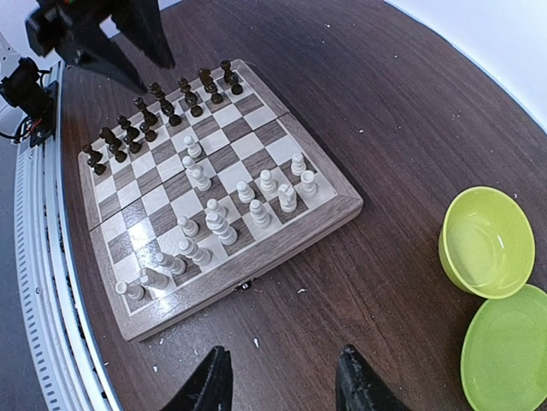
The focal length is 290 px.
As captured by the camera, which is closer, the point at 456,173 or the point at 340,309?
the point at 340,309

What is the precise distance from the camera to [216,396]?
7.6cm

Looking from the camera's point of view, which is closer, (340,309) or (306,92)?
(340,309)

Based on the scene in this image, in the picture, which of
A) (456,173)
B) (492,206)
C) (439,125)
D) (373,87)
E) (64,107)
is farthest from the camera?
(64,107)

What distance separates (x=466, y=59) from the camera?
39.3 centimetres

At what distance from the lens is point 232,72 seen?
363 millimetres

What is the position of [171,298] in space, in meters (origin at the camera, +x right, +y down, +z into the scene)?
(-0.105, 0.094, 0.264)

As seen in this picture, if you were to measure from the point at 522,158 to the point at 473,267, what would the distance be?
19.7 cm

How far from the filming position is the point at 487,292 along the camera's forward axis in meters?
0.221

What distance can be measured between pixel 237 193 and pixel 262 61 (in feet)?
0.811

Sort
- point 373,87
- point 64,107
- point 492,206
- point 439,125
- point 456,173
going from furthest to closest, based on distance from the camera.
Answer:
point 64,107 → point 373,87 → point 439,125 → point 456,173 → point 492,206

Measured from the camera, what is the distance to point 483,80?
0.370 meters

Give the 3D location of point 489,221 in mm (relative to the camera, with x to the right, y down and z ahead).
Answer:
(232, 20, 261)

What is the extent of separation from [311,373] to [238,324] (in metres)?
0.087

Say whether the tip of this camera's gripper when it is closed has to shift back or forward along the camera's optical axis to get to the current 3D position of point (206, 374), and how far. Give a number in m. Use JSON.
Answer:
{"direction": "back", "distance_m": 0.021}

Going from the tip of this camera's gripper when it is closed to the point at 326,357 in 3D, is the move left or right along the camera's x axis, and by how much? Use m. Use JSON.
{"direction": "right", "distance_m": 0.044}

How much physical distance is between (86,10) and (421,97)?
1.330 ft

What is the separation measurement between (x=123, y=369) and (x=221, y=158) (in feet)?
0.883

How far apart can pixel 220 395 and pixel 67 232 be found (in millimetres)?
382

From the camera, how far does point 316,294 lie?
27.5 centimetres

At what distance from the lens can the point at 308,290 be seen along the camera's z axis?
0.913 ft

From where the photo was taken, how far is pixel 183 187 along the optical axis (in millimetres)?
313

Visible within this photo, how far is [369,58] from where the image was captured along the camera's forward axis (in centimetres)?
40.5

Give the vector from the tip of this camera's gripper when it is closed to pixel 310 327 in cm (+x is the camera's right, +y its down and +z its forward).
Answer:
(3.0, 6.5, 17.0)

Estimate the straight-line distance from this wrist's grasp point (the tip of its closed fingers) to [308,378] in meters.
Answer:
0.189

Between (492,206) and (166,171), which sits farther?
(166,171)

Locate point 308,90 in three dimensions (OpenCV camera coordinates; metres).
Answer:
(0.044, -0.159, 0.386)
